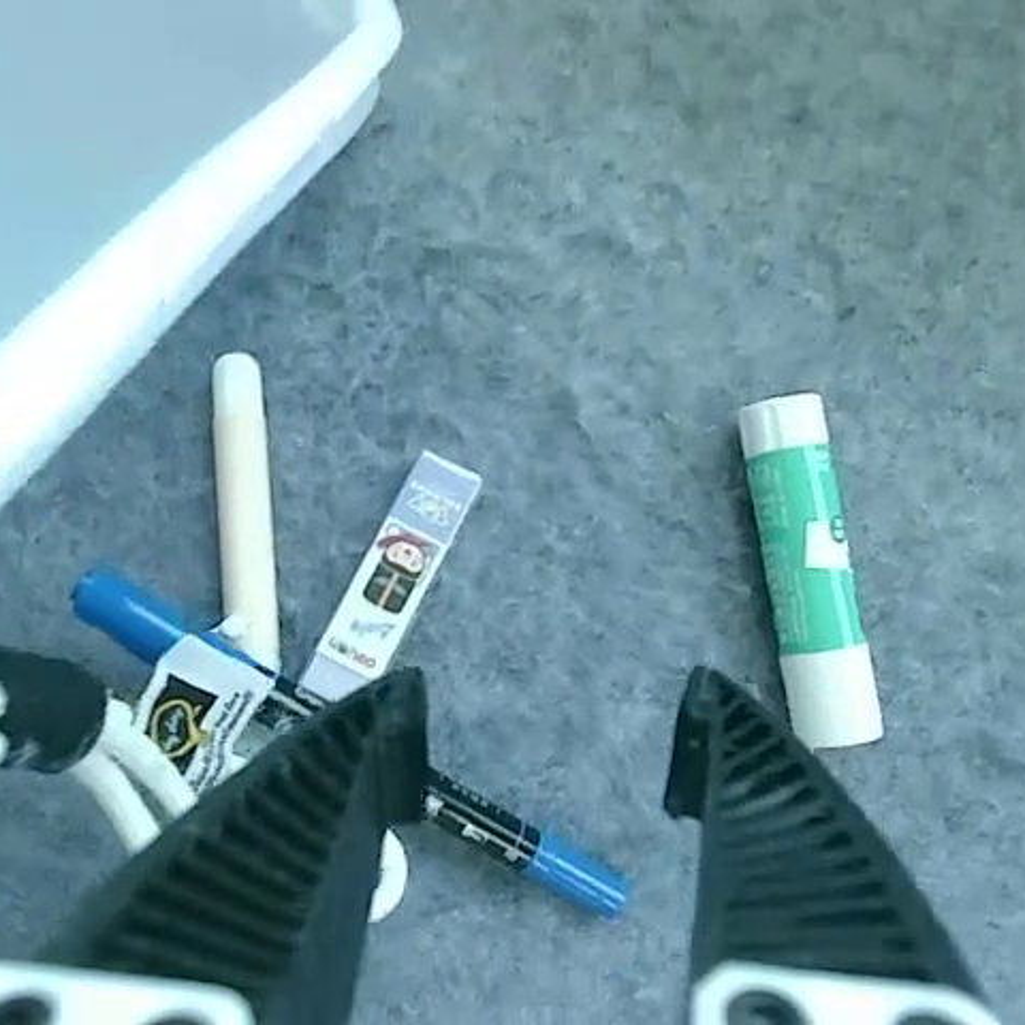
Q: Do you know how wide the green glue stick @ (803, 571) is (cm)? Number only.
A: 1.9
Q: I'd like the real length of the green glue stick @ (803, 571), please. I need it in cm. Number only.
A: 8.1
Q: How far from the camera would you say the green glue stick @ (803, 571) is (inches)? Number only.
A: 8.7
